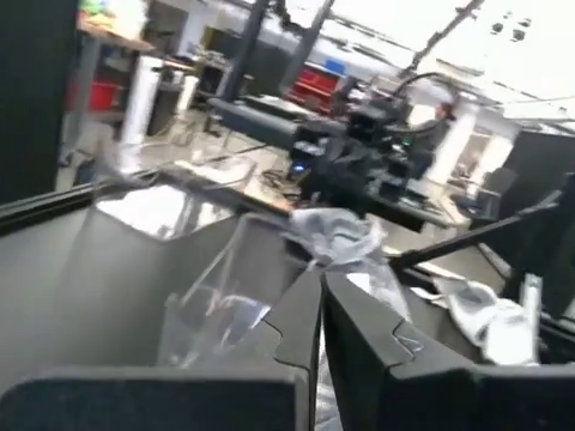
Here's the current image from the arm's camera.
Tell me by how much pixel 91,193 is farther from the camera than pixel 102,244.
A: 9.1 centimeters B: 14.8 centimeters C: 23.9 centimeters
Answer: A
Are the camera and pixel 85,344 separated by more than 22 centimeters?
A: No B: Yes
Answer: B
How much distance separates the camera from pixel 116,341?
A: 34.7 centimeters B: 17.8 centimeters
Answer: A
Tell me if pixel 96,97 is beyond 190 centimeters from the camera.
A: Yes B: No
Answer: A
Need the closer of pixel 91,258 and pixel 431,317 to the camera.
A: pixel 91,258 B: pixel 431,317
Answer: A
Say how far pixel 85,344 is from pixel 116,341.
A: 0.9 centimeters B: 2.6 centimeters C: 4.4 centimeters D: 1.5 centimeters
Answer: B
In three-dimensional space, how far apart are pixel 431,317 and pixel 96,97?
A: 307.8 centimeters B: 99.8 centimeters C: 175.3 centimeters
Answer: A
